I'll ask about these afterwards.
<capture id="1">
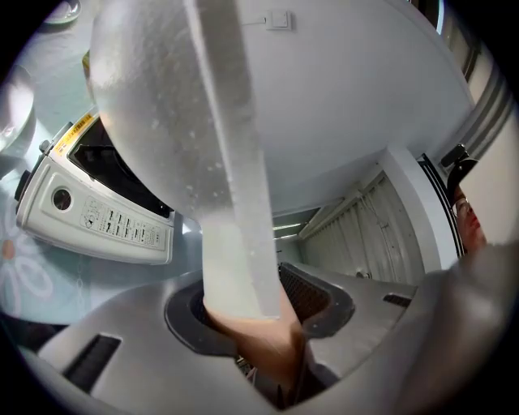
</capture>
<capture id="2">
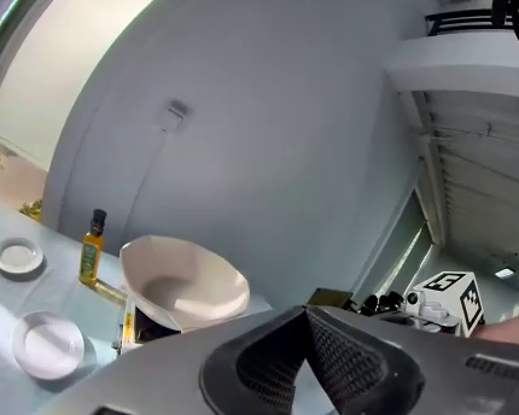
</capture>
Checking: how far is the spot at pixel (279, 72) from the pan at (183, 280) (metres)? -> 0.9 m
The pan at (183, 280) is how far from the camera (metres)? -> 0.5 m
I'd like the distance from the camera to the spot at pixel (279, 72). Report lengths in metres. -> 0.8 m
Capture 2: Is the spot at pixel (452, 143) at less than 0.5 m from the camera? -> no
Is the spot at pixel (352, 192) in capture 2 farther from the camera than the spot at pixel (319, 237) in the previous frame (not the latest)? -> no
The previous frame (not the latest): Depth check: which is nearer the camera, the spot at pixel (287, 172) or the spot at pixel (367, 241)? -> the spot at pixel (287, 172)
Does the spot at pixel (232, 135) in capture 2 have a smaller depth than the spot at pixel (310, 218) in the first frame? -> yes
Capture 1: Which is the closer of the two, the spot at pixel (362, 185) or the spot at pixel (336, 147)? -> the spot at pixel (336, 147)
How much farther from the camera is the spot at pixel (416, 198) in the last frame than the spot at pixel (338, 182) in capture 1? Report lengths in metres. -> 0.8 m
